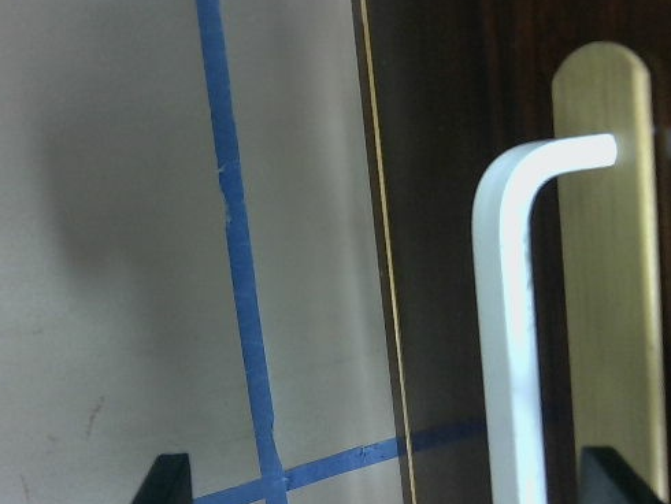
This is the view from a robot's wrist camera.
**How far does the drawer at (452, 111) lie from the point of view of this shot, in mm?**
215 millimetres.

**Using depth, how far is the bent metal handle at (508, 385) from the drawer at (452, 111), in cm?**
10.5 centimetres.

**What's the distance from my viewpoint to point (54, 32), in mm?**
243 millimetres.

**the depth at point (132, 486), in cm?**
27.2 centimetres.

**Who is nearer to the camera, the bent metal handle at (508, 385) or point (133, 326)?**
The bent metal handle at (508, 385).

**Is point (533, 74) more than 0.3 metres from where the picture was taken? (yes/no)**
No.

